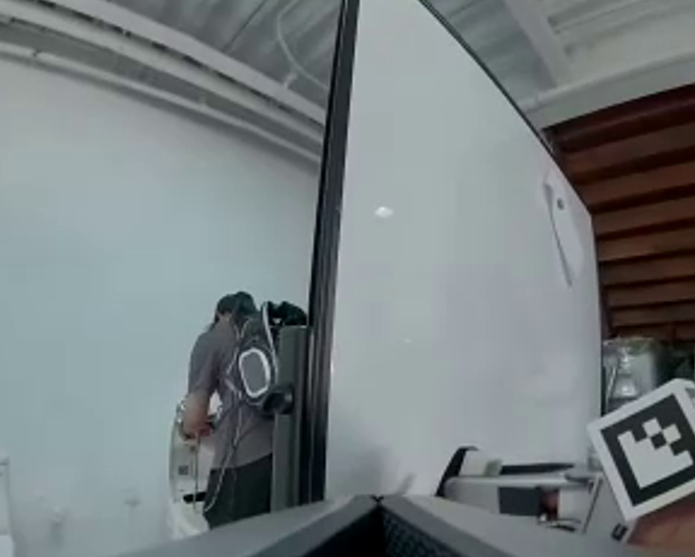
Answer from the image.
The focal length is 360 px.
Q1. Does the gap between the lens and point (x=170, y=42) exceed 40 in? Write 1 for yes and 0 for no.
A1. 1

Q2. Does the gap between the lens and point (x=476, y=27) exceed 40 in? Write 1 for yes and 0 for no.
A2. 1

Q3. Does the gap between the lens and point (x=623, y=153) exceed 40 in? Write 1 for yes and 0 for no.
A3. 1

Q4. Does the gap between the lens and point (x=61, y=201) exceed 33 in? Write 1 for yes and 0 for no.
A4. 1

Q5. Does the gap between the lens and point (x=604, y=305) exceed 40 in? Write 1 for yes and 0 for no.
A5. 1

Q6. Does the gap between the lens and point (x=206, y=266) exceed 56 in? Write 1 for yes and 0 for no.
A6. 1

